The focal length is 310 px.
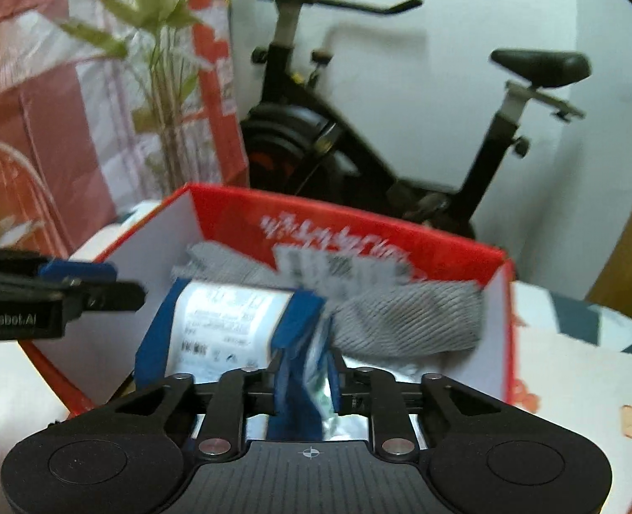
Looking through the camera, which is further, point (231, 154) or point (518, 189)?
point (518, 189)

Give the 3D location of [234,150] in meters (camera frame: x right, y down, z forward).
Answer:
(-0.205, -0.274, 0.748)

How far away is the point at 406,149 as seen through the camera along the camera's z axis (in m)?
0.97

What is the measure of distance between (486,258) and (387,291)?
0.08 metres

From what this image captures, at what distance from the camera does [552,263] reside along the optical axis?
0.68 meters

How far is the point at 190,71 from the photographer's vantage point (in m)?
0.54

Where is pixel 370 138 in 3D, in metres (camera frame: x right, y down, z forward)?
(0.186, -0.406, 1.006)

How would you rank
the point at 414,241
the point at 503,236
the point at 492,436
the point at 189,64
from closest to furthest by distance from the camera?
the point at 492,436 < the point at 414,241 < the point at 189,64 < the point at 503,236

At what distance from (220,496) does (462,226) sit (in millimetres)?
847

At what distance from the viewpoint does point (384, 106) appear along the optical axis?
92.1 cm

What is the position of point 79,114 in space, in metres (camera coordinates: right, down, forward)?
(-0.376, -0.241, 0.358)

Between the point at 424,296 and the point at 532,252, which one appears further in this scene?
the point at 532,252

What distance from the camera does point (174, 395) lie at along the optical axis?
70mm

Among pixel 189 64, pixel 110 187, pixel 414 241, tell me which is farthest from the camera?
pixel 189 64

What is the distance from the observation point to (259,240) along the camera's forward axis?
0.974ft

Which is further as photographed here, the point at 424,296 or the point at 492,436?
the point at 424,296

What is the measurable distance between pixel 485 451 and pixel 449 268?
0.20 m

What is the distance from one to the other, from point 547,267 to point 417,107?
0.62m

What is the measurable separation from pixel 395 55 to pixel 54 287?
1.02 meters

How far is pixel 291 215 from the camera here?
0.27m

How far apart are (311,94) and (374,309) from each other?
2.247 ft

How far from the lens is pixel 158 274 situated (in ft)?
0.90

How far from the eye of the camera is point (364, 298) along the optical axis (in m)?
0.23
